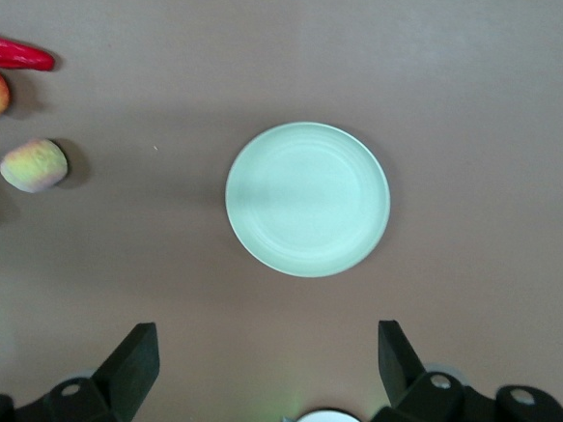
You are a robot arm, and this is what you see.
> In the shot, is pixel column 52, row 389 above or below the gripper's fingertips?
below
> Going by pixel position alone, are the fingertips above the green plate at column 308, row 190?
no
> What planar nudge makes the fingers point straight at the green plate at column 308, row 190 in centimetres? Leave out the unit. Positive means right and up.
(3.6, 1.8)
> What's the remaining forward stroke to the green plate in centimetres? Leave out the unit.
37.4
